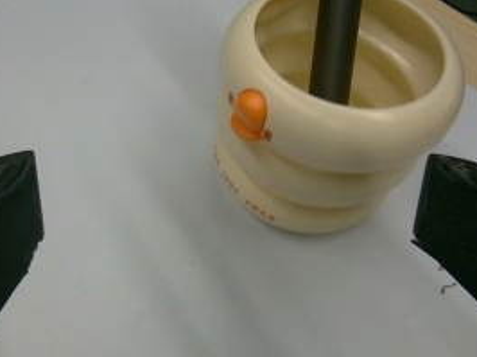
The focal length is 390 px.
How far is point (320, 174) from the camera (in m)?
0.161
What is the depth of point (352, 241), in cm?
21.2
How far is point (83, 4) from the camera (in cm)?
32.9
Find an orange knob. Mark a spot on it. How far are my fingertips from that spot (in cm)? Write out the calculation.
Where the fingertips would meet: pixel (225, 164), depth ≈ 11.2 cm
Orange knob: pixel (250, 104), depth ≈ 14.9 cm
Forward = object depth − fingertip depth = 14.9 − 11.2 = 3.7 cm
Right of the fingertips ≈ 1.2 cm
Down from the fingertips ≈ -2.0 cm
Distance = √(forward² + right² + down²) = √(3.7² + 1.2² + (-2.0)²) = 4.4 cm
